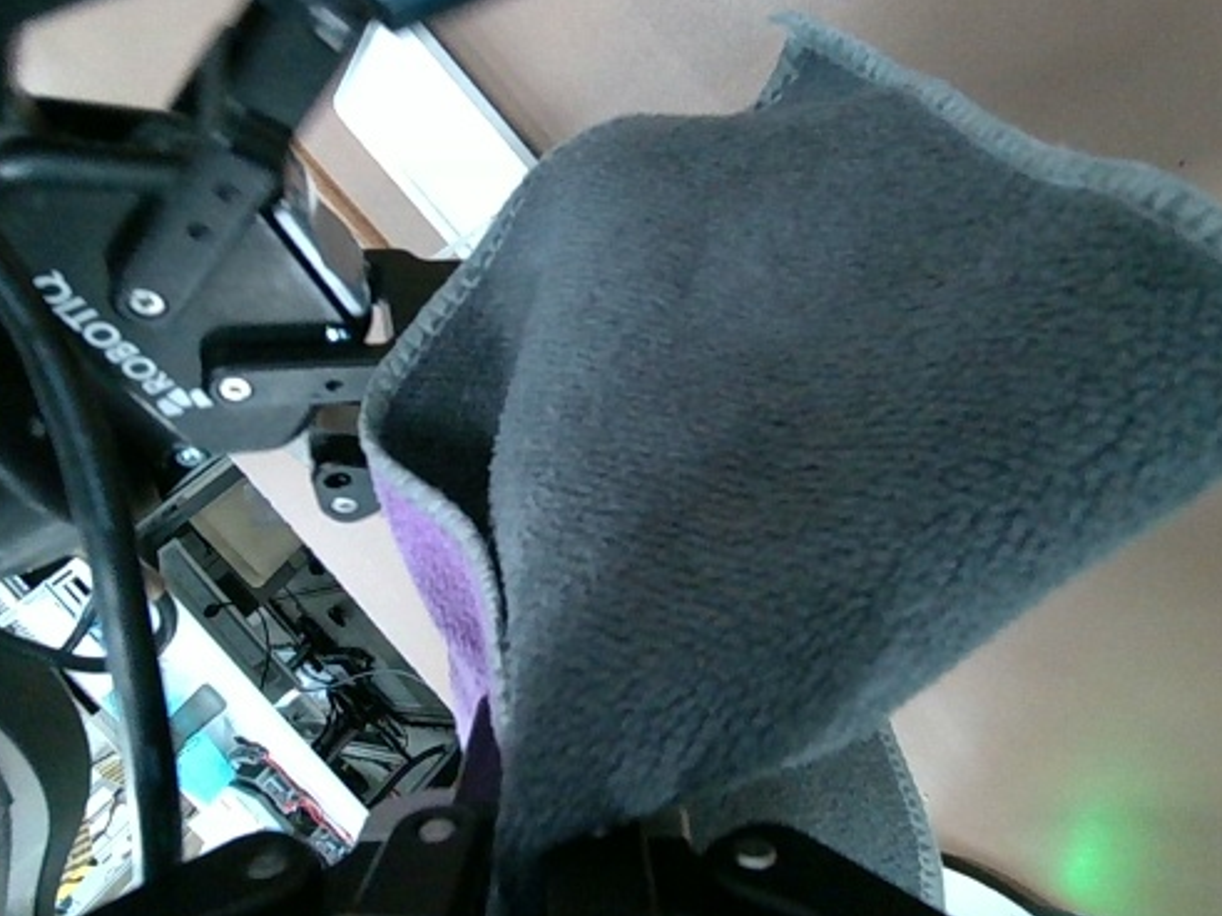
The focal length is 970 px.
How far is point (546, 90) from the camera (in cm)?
49.6
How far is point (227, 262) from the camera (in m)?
0.188
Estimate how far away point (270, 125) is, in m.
0.170
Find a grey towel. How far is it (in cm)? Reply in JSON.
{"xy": [790, 387], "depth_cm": 12.9}
